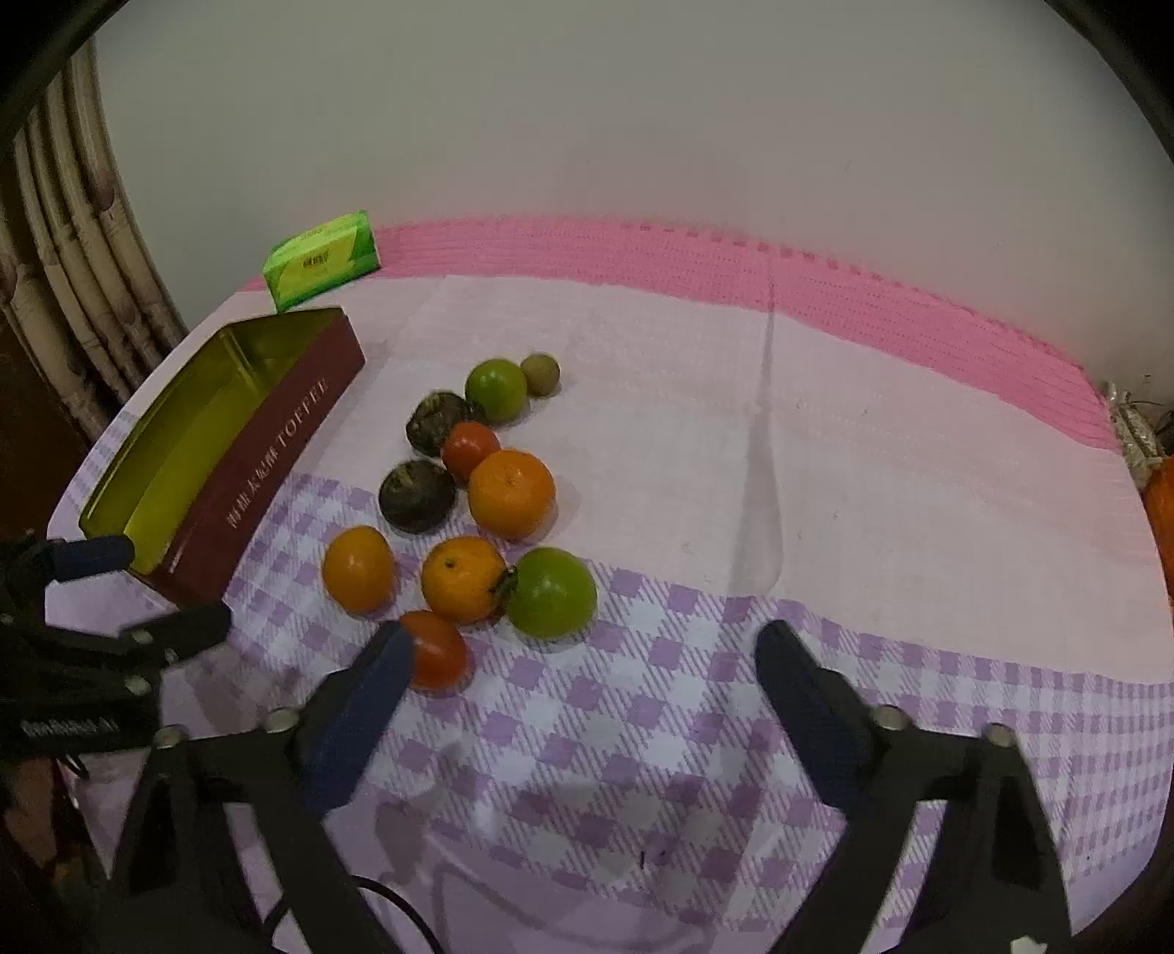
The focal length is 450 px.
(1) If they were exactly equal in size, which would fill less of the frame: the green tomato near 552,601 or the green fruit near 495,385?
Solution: the green fruit
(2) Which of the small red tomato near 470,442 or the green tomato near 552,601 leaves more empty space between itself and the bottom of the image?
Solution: the small red tomato
